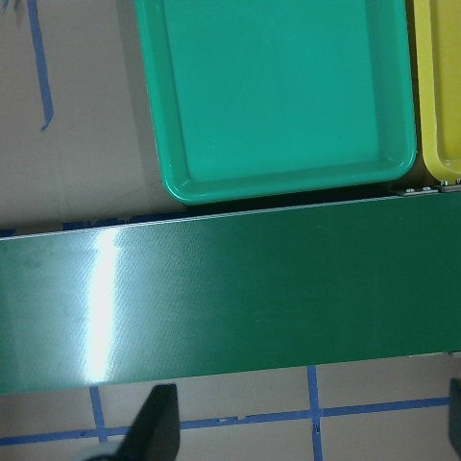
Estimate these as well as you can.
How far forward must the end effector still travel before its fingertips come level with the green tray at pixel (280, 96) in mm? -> approx. 312 mm
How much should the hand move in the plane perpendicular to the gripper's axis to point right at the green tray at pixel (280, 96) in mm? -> 10 mm to the left and 160 mm up
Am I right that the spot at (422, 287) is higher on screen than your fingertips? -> yes
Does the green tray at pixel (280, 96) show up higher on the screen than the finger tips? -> yes
